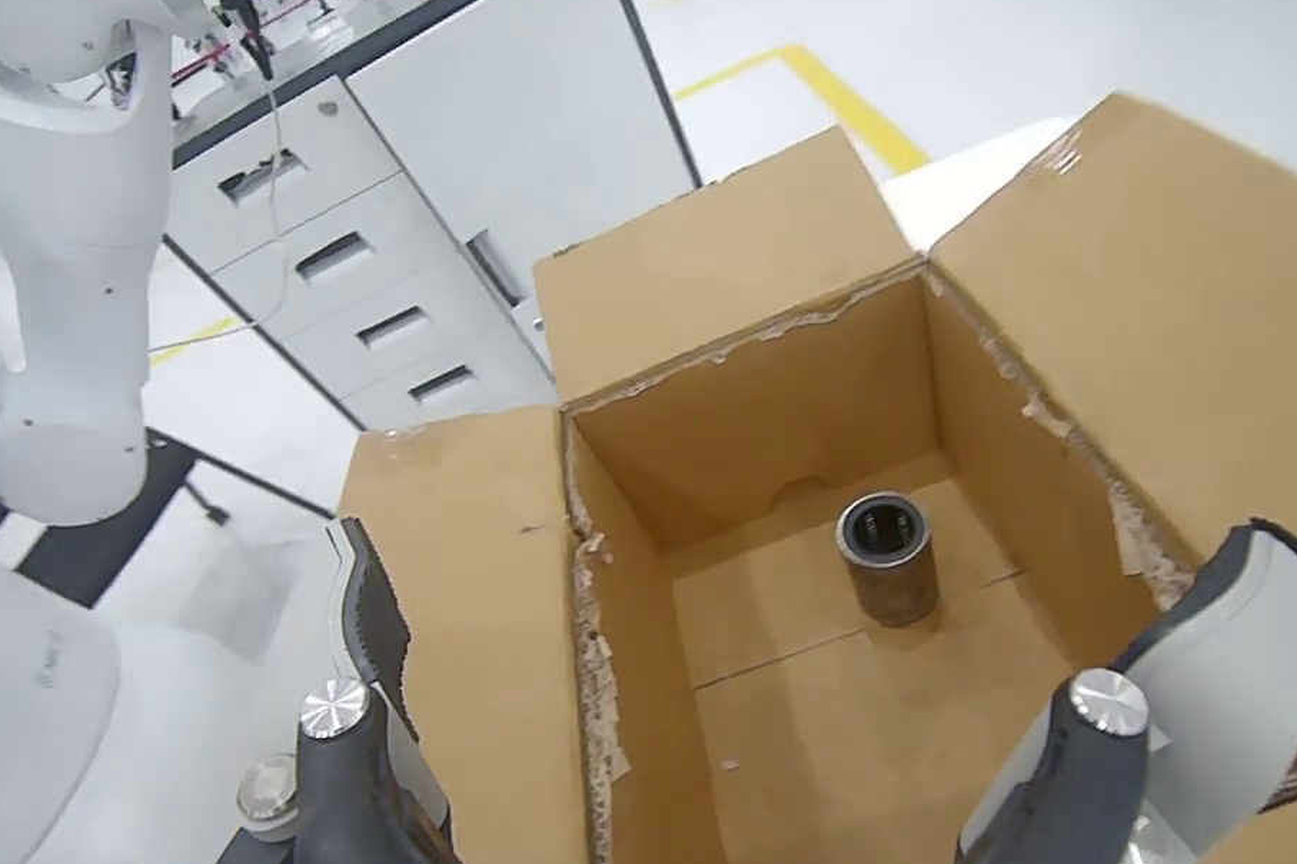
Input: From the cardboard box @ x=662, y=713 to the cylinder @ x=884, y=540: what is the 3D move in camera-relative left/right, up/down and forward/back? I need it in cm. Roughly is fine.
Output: Right by 13 cm, up by 8 cm and forward by 5 cm.
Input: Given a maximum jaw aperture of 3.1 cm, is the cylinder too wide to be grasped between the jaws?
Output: Yes.
